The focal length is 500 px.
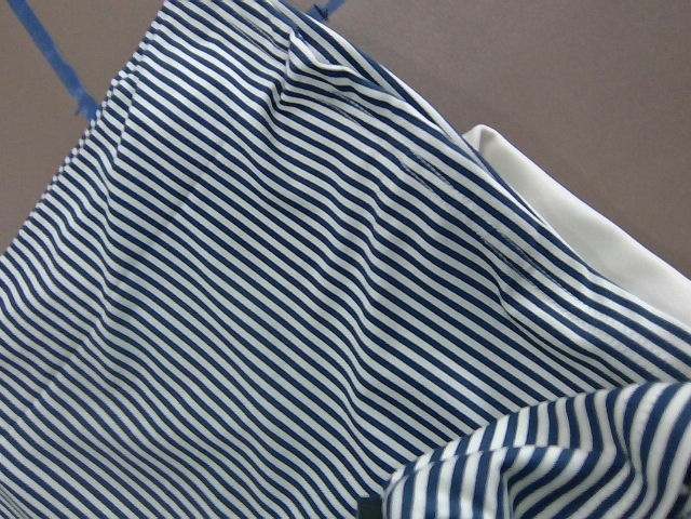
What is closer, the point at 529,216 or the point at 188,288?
the point at 529,216

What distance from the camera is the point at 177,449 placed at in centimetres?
26.4

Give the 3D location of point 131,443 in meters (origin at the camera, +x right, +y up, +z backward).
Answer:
(-0.117, -0.101, -0.270)

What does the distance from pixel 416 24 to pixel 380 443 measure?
20.0 centimetres

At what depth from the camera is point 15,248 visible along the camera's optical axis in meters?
0.287

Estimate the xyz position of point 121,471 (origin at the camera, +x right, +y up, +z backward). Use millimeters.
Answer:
(-124, -118, -275)

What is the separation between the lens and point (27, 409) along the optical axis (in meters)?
0.287

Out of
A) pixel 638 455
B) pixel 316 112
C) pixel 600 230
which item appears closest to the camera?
pixel 638 455

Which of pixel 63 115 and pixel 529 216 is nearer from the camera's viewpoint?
pixel 529 216

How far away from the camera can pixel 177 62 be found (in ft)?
0.880

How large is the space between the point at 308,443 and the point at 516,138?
175 millimetres

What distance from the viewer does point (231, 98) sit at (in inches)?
10.14

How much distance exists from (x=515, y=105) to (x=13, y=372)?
309mm

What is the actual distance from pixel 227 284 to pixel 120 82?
0.130 meters

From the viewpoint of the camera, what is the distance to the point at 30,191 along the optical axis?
0.287 metres

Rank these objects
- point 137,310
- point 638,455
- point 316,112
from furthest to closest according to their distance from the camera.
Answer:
point 137,310, point 316,112, point 638,455

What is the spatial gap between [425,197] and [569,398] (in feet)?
0.351

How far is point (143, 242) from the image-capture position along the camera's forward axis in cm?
26.8

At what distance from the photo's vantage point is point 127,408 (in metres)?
0.270

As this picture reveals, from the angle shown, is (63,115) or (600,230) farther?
(63,115)

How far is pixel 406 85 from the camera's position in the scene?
9.32 inches

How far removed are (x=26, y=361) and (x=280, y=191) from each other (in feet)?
0.592

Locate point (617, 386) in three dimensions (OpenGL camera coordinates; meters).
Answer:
(0.114, -0.054, -0.211)
